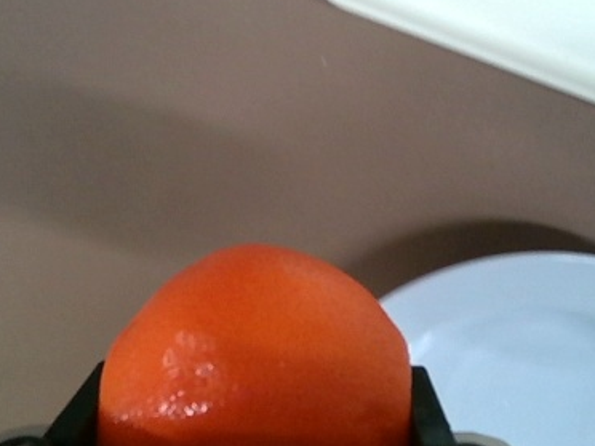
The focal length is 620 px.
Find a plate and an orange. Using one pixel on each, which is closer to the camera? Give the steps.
Plate: at (581, 358), depth: about 30.1 cm
Orange: at (255, 411), depth: about 11.5 cm
Comparison: 11.5 < 30.1
Closer to the camera: orange
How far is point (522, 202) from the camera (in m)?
0.283
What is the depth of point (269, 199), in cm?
29.3
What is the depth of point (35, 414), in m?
0.360
